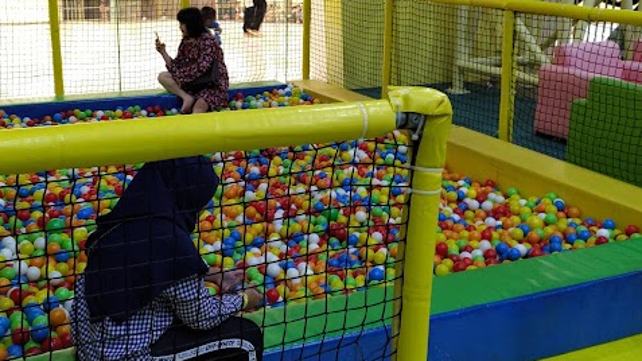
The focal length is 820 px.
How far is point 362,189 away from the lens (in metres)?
4.78

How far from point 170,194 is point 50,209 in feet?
8.37

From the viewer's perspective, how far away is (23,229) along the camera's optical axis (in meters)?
4.24

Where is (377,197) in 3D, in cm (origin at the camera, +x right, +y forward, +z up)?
(32, 473, -9)

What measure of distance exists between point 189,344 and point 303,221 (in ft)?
6.76

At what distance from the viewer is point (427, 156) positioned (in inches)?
73.5

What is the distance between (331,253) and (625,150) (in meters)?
1.86

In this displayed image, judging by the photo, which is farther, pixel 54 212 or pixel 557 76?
pixel 557 76

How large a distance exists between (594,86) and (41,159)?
3.99m

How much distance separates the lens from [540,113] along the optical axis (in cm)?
664

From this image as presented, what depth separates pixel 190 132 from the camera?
161 centimetres

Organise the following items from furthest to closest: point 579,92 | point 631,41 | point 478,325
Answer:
point 631,41, point 579,92, point 478,325

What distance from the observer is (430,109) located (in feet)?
6.02

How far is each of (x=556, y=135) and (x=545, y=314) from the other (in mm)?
3730

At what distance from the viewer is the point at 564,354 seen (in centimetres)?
309

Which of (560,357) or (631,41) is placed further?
(631,41)

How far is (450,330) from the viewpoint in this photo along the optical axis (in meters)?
2.81

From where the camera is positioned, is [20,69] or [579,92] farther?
[20,69]

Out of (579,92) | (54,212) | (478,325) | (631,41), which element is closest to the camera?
(478,325)

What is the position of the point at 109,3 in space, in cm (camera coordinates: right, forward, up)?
(-203, 782, 170)

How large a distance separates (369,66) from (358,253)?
453 centimetres

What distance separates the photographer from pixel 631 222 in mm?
4017

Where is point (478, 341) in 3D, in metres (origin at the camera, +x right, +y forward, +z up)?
(0.55, 2.89, -0.56)
